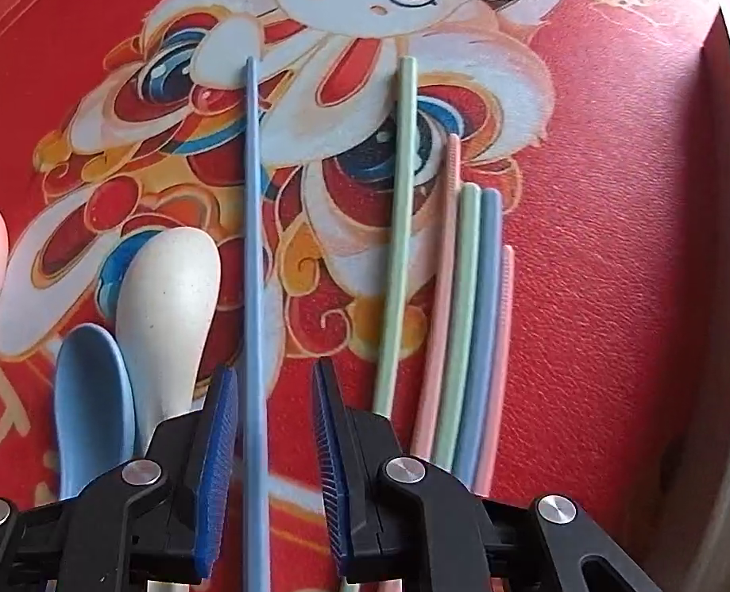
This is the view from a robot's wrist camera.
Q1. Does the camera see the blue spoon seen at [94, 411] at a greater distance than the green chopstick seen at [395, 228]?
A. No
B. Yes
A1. A

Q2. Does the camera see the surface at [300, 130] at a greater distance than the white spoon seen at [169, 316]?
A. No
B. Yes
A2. B

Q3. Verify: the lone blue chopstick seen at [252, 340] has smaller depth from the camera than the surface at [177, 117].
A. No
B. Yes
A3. B

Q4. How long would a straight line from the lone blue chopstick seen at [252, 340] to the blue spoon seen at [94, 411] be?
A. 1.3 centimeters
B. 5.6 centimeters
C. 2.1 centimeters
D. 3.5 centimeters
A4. B

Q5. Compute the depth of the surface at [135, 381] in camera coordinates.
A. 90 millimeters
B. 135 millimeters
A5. B

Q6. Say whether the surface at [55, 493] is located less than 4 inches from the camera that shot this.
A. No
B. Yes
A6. A

